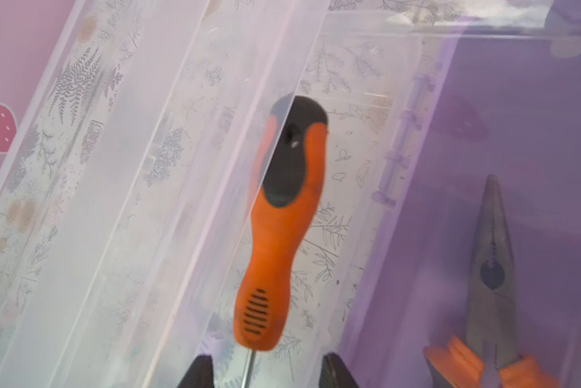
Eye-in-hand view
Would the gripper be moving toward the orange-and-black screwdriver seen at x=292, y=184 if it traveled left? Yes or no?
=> No
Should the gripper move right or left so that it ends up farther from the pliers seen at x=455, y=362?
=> Left
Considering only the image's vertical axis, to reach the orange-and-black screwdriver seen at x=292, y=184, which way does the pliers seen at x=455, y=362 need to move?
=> Up
